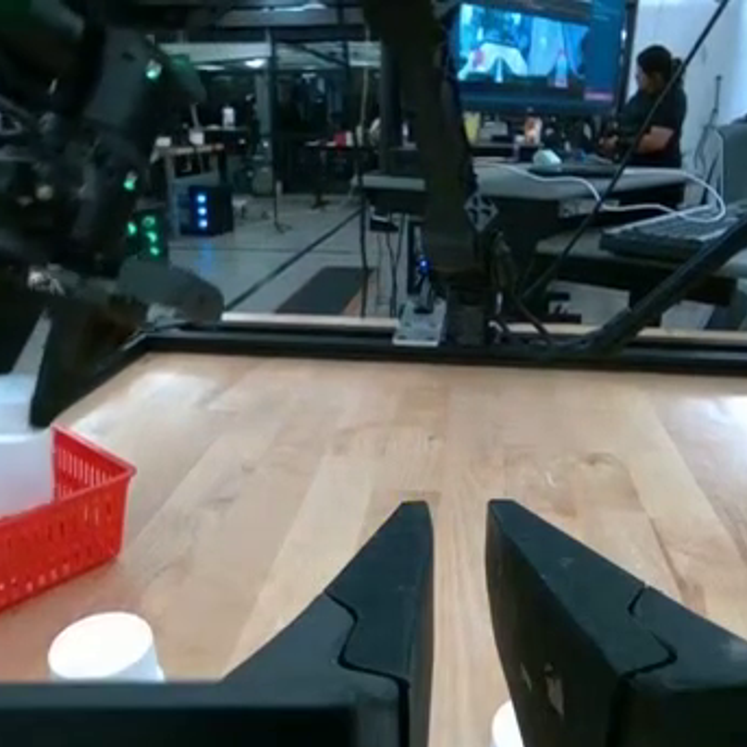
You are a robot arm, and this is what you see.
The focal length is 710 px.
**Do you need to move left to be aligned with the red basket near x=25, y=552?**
yes

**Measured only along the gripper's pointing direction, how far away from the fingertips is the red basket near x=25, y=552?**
0.233 m

